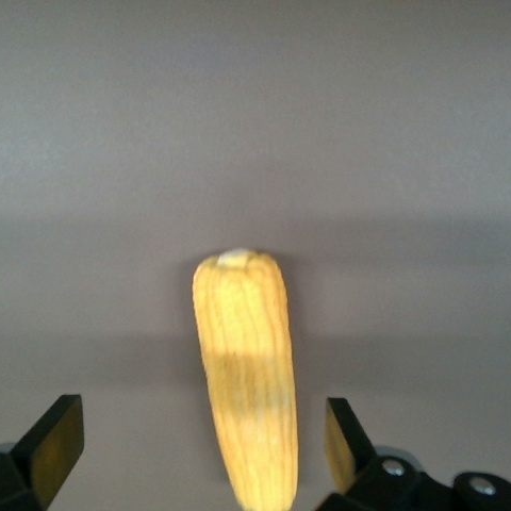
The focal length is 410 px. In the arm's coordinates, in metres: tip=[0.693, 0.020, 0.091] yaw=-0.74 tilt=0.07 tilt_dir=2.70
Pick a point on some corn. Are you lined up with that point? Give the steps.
Corn: pixel (237, 286)
Where the gripper would land: (219, 360)
Gap right in the picture ≈ 0.010 m
Gap up in the picture ≈ 0.039 m
Picture right, in the arm's axes = (cos(yaw), sin(yaw)) = (cos(-0.74), sin(-0.74)) = (0.738, -0.674)
Picture up, in the arm's axes = (-sin(yaw), cos(yaw)) = (0.674, 0.738)
Move = gap right · picture right + gap up · picture up = 0.010 · (0.738, -0.674) + 0.039 · (0.674, 0.738) = (0.034, 0.022) m
Goal = tip + move = (0.693, 0.020) + (0.034, 0.022) = (0.727, 0.042) m
Length of the move = √(0.034² + 0.022²) = 0.040 m
Lined up (within 0.02 m)? 0.040 ≥ 0.02, so no
